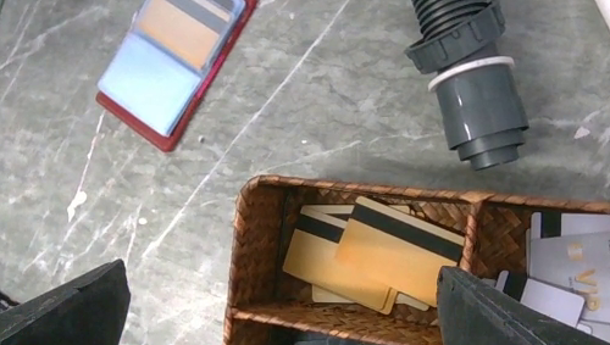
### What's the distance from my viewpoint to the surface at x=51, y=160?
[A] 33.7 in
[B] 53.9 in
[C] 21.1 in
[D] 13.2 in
[C] 21.1 in

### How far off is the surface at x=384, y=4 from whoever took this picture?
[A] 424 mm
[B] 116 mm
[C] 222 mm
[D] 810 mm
[A] 424 mm

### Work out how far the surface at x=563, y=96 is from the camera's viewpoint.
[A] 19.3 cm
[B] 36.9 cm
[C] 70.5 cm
[B] 36.9 cm

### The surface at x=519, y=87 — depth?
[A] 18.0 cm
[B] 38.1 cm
[B] 38.1 cm

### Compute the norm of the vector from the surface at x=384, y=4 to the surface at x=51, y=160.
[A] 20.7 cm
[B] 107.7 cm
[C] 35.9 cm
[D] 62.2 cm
[C] 35.9 cm

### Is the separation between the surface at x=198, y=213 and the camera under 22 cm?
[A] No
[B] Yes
[A] No

